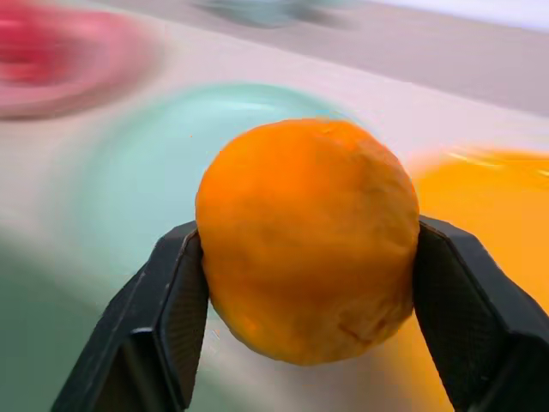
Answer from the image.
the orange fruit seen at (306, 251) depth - 7 centimeters
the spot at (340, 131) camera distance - 8 centimeters
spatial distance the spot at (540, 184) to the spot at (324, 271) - 20 centimeters
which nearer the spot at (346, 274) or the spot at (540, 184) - the spot at (346, 274)
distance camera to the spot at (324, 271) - 7 centimeters
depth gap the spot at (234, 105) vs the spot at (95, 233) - 8 centimeters
